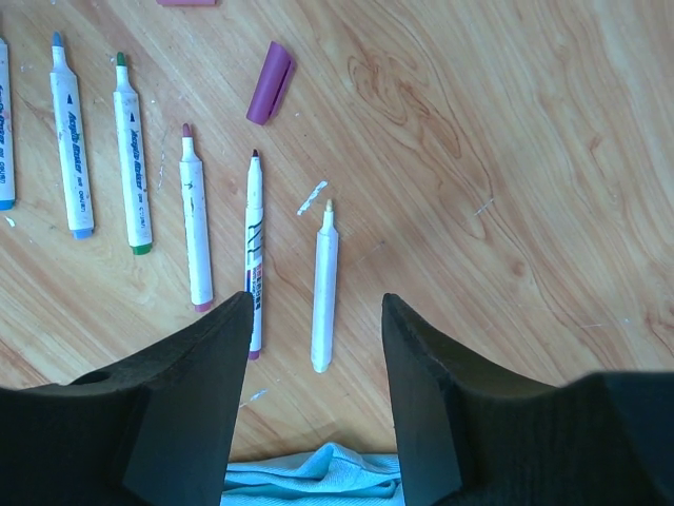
- How far sideways must you move the gripper to be aligned with the purple cap at (279, 65)? Report lengths in inches.
- 0.9 inches left
- How far sideways must you move the gripper to be aligned with the white marker at (64, 81)? Report lengths in inches.
- 5.5 inches left
- From where this photo was taken, how far away is the purple cap at (279, 65)? Report lengths in inches.
- 8.5 inches
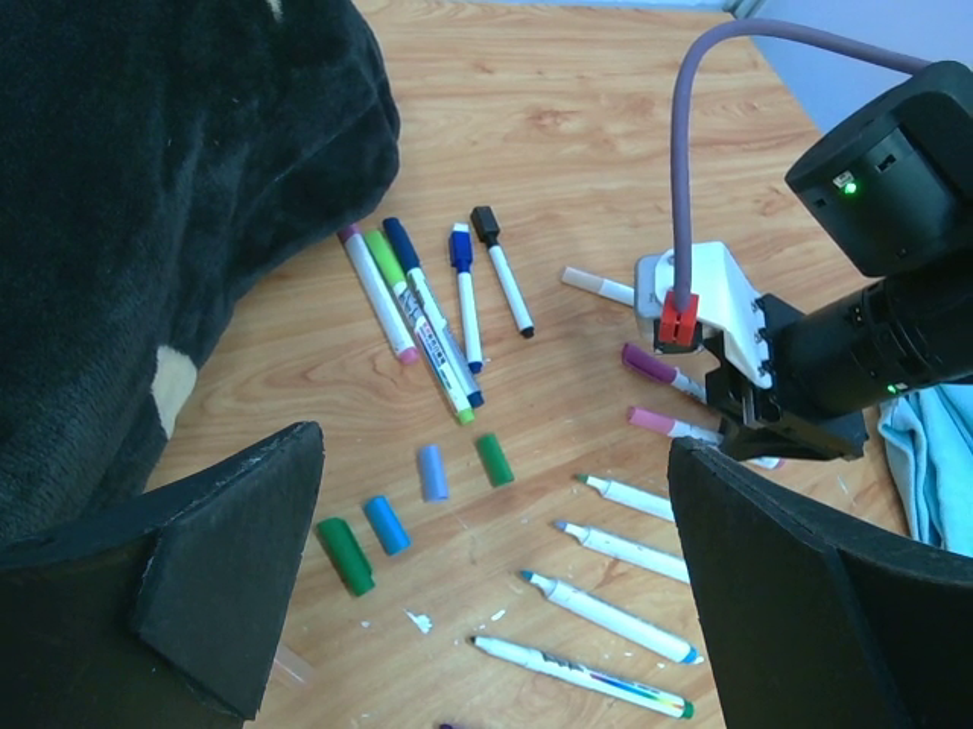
- How far sideways must you move the gripper to be aligned with the green pen cap at (380, 249)? Report lengths in inches.
- 3.1 inches left
- How far sideways must you move the gripper to be aligned with the purple cap at (431, 459)? Report lengths in inches.
- 1.5 inches left
- From where this photo was taken, how far away is the purple cap at (431, 459)? Report lengths in inches.
- 13.1 inches
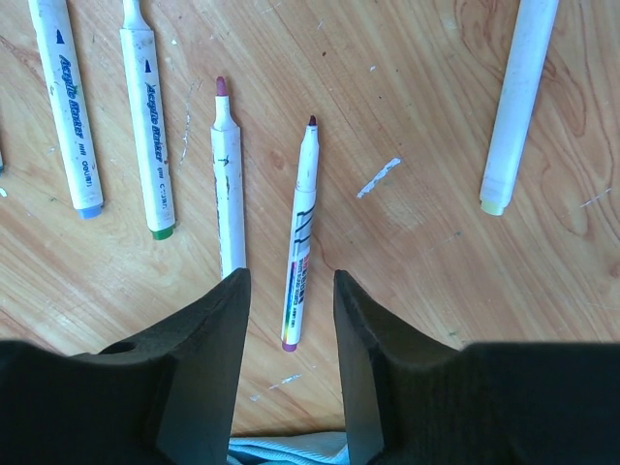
- How far sideways must you move the gripper to be aligned with the white marker at (59, 58)? Report lengths in inches.
- 3.7 inches left
- How far sideways must you move the gripper to be aligned with the red-tipped marker at (220, 84)? Report lengths in inches.
- 1.1 inches left
- From where this photo was taken, how far away is the white marker at (59, 58)? Report lengths in inches.
- 5.9 inches
